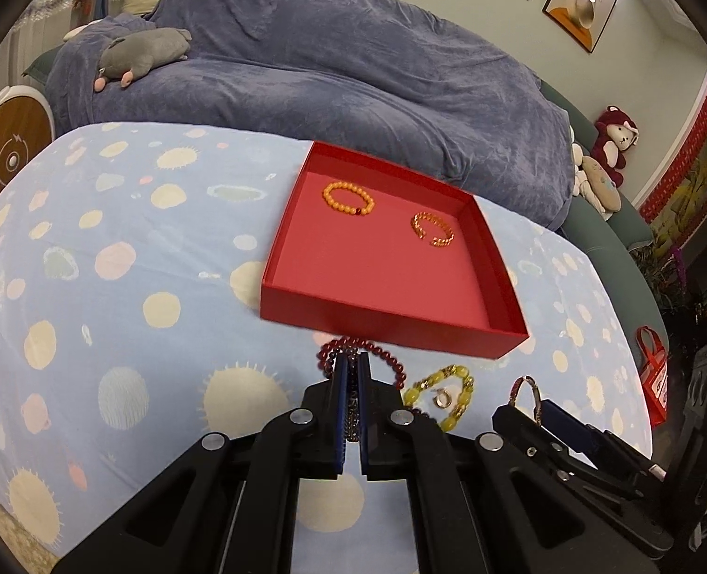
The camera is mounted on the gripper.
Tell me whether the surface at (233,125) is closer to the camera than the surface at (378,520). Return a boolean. False
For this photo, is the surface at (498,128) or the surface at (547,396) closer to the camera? The surface at (547,396), by the look of it.
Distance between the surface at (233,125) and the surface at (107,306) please Somewhere around 73.5 centimetres.
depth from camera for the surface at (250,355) The camera is 20.0 centimetres from the surface at (250,355).
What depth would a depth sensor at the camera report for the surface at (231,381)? Looks like 18.3 centimetres.
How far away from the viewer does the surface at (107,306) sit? That's 17.4 centimetres.
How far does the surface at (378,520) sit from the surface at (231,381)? About 14.5 centimetres, straight-line.
